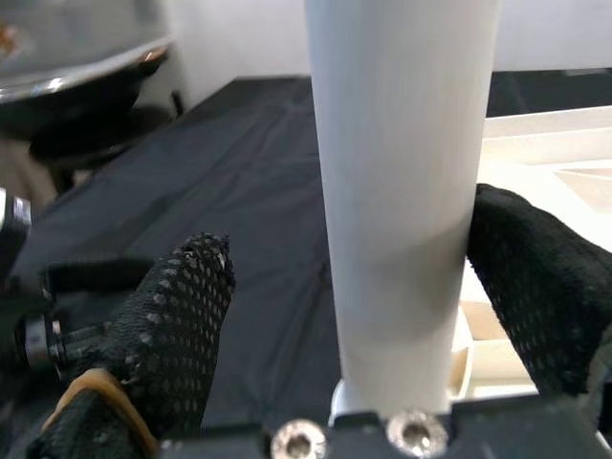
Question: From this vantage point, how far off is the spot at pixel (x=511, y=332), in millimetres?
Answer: 77 mm

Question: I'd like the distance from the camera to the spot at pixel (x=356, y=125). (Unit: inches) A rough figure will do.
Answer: 3 in

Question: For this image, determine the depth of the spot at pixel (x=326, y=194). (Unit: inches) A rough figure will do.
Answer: 4 in

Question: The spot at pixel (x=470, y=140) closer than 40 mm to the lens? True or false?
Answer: False

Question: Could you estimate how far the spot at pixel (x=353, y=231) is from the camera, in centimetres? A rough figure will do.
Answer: 9 cm

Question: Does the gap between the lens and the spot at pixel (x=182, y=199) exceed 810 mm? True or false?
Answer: False

